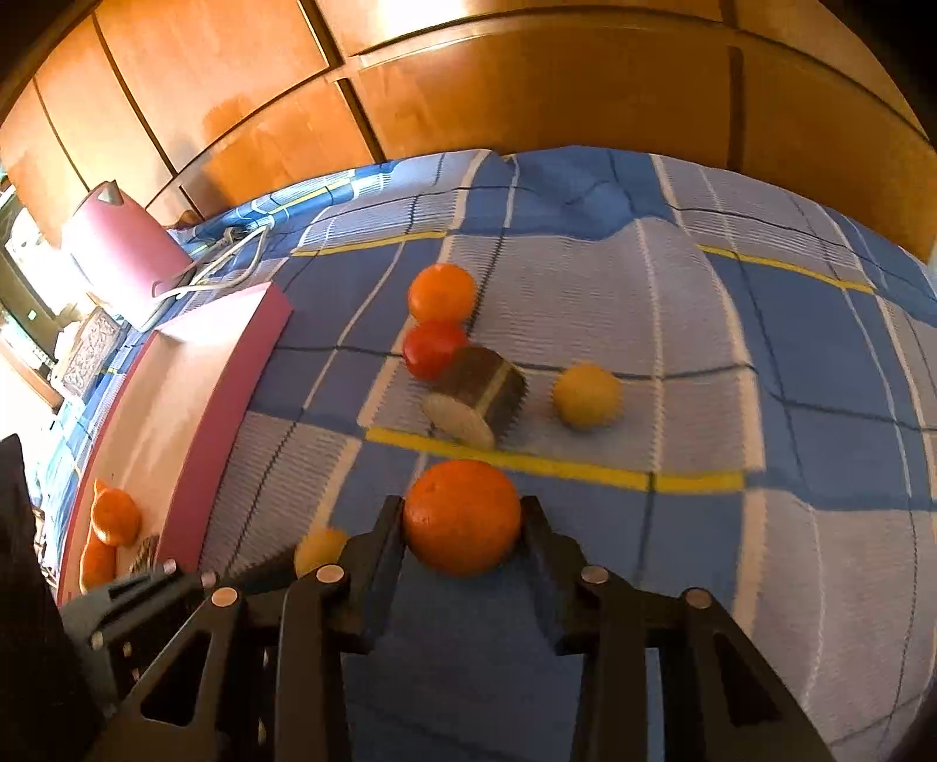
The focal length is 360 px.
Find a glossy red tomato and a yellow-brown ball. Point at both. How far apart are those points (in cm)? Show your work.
Glossy red tomato: at (435, 349), depth ≈ 15.8 cm
Yellow-brown ball: at (587, 396), depth ≈ 12.7 cm
Offset in the image plane ≈ 6.2 cm
Depth offset = 15.8 - 12.7 = 3.1 cm
Straight-line distance = sqrt(offset in the image plane^2 + depth offset^2) = sqrt(6.2^2 + 3.1^2) = 6.9 cm
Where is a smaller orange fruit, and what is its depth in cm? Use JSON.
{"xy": [441, 292], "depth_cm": 17.0}
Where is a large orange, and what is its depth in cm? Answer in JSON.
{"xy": [461, 516], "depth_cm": 9.9}
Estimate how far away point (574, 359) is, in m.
0.157
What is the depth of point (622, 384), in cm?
14.4
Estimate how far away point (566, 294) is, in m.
0.179
